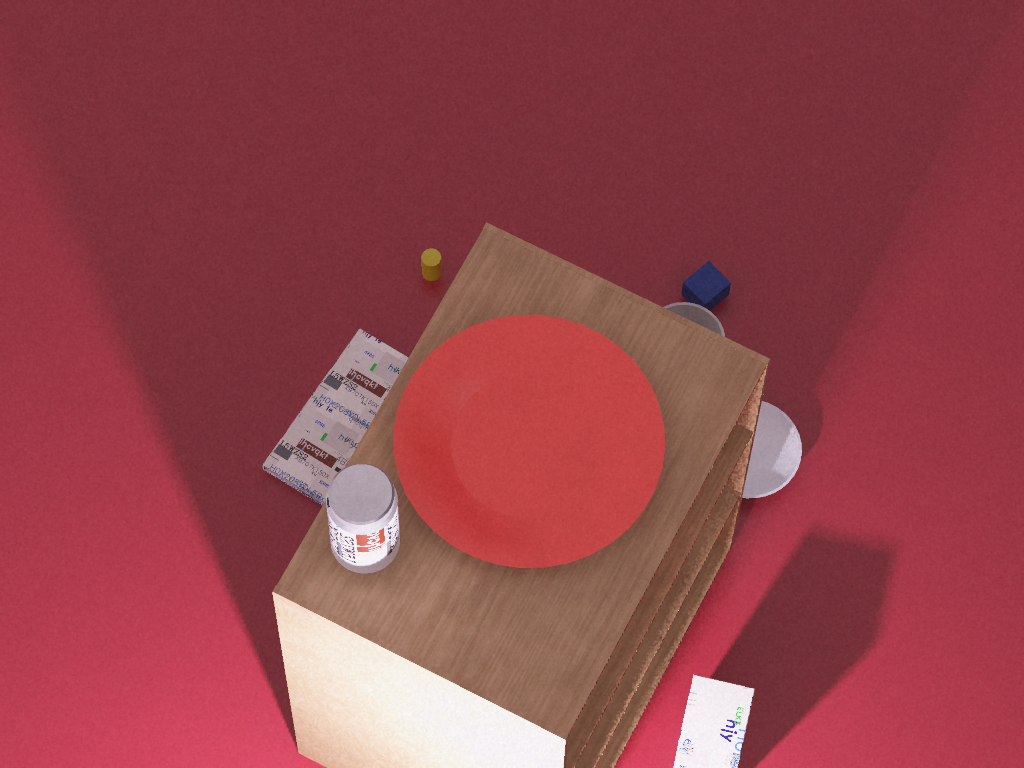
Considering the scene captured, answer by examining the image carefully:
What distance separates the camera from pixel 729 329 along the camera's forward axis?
3831 mm

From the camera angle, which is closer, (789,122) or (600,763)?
(600,763)

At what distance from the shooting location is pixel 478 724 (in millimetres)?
3216

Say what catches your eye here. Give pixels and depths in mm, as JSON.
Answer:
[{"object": "box", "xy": [713, 724], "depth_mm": 3523}, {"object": "plate", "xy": [529, 441], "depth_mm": 3222}]

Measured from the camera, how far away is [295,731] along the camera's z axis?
3575mm

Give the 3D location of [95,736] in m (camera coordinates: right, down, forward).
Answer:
(-0.429, 0.363, 3.652)

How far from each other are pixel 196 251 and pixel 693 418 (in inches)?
32.39

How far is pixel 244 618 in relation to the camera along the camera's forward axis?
145.74 inches

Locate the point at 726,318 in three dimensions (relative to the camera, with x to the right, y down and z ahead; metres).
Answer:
(0.232, -0.071, 3.836)

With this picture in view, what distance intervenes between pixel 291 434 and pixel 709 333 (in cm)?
65.5

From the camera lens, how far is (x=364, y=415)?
12.378ft

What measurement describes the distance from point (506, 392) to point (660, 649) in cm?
54.5

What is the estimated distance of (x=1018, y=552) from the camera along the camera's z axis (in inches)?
147.18

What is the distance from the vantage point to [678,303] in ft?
12.197

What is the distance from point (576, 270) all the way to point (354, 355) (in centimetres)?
56.2

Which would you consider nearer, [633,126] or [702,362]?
[702,362]

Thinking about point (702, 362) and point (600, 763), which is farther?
point (600, 763)

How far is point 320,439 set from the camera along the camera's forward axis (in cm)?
376.2
